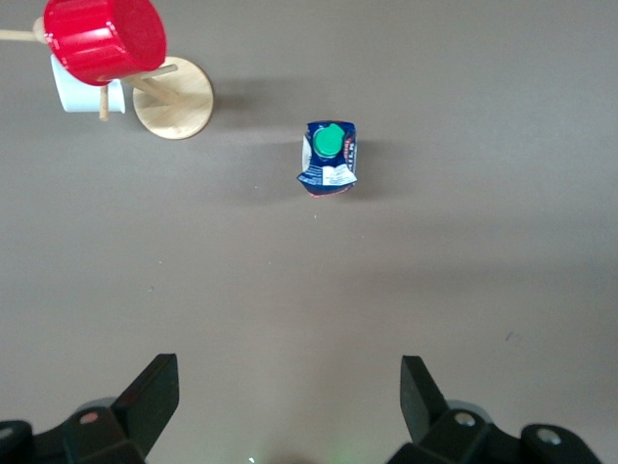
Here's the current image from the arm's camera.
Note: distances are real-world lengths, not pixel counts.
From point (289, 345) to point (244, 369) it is 9.2cm.
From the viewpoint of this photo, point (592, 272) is 62.6cm away.
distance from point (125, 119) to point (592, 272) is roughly 80.6cm
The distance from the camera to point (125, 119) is 60.2cm.
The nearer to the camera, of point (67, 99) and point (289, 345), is point (67, 99).
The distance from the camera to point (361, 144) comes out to 60.1cm.
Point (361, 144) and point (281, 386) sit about 43.5cm from each other.
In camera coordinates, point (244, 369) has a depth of 66.0cm.
